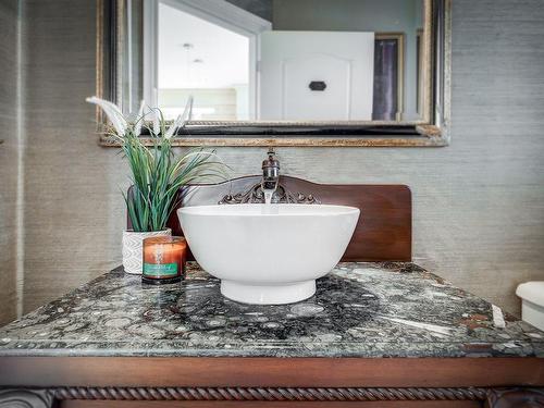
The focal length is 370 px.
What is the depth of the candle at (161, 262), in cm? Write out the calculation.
Opposite edges: (164, 235), (164, 283)
True size ≈ 10.2 cm
Size in pixels = 283 - 235 = 48 px
Distance from the camera = focal length × true size / size in pixels = 370 × 10.2 / 48 = 78.6 cm
